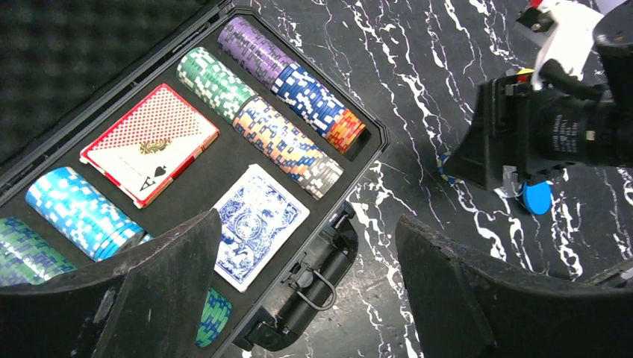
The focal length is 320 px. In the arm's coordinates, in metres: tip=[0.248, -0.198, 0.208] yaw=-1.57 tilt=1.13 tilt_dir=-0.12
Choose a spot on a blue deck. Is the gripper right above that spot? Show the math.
Blue deck: at (257, 219)
Where the gripper would land: (269, 238)
Error right in the image ≈ -0.011 m
Error up in the image ≈ 0.015 m
Image right, in the arm's axes = (cos(yaw), sin(yaw)) = (cos(-1.57), sin(-1.57)) = (0.001, -1.000)
Image up, in the arm's axes = (-sin(yaw), cos(yaw)) = (1.000, 0.001)
Move = error right × image right + error up × image up = -0.011 × (0.001, -1.000) + 0.015 × (1.000, 0.001) = (0.015, 0.011) m
New position = tip + move = (0.248, -0.198) + (0.015, 0.011) = (0.263, -0.187) m
Length of the move = √(0.015² + 0.011²) = 0.019 m
Lined up (within 0.02 m)? 0.019 < 0.02, so yes
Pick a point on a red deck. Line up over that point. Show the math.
Red deck: at (149, 142)
Where the gripper would land: (269, 238)
Error right in the image ≈ -0.103 m
Error up in the image ≈ 0.076 m
Image right, in the arm's axes = (cos(yaw), sin(yaw)) = (cos(-1.57), sin(-1.57)) = (0.001, -1.000)
Image up, in the arm's axes = (-sin(yaw), cos(yaw)) = (1.000, 0.001)
Move = error right × image right + error up × image up = -0.103 × (0.001, -1.000) + 0.076 × (1.000, 0.001) = (0.076, 0.103) m
New position = tip + move = (0.248, -0.198) + (0.076, 0.103) = (0.324, -0.095) m
Length of the move = √(0.076² + 0.103²) = 0.128 m
Lined up to begin with (within 0.02 m)? 0.128 ≥ 0.02, so no
